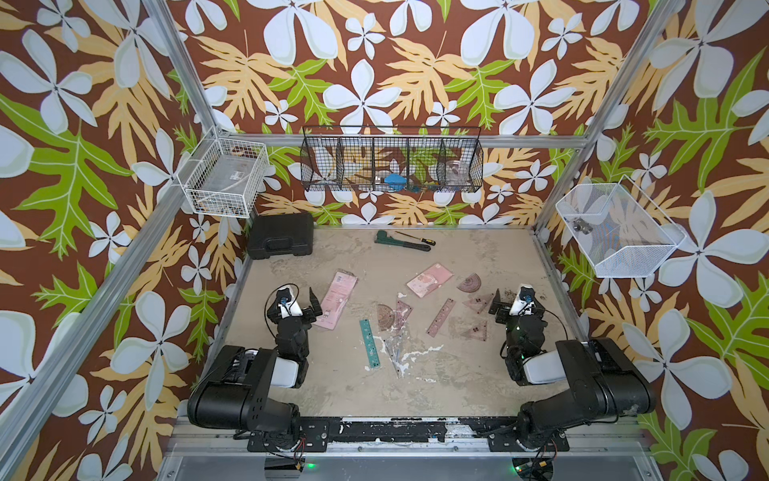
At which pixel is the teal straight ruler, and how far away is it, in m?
(366, 327), 0.950 m
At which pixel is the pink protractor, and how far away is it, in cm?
(385, 315), 97.9 cm
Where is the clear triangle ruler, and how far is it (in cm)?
(399, 346), 91.0 cm
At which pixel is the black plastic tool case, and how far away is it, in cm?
(287, 234), 118.8 cm
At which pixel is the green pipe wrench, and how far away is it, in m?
(383, 237), 1.179 m
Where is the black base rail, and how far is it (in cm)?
(273, 434), 69.0 cm
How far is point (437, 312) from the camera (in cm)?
99.3
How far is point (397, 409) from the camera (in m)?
0.802
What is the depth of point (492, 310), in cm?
85.6
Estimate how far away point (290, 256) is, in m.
1.127
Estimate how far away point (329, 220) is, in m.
1.256
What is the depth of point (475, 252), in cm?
115.2
